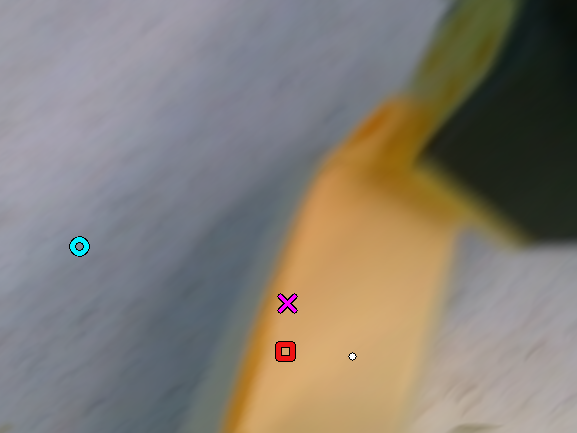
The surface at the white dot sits 162 mm from the camera.
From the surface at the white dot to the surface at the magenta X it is 20 mm.
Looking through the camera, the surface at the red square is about 164 mm away.
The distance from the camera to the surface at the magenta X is 168 mm.
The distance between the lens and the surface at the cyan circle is 306 mm.
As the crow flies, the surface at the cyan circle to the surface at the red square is 173 mm.
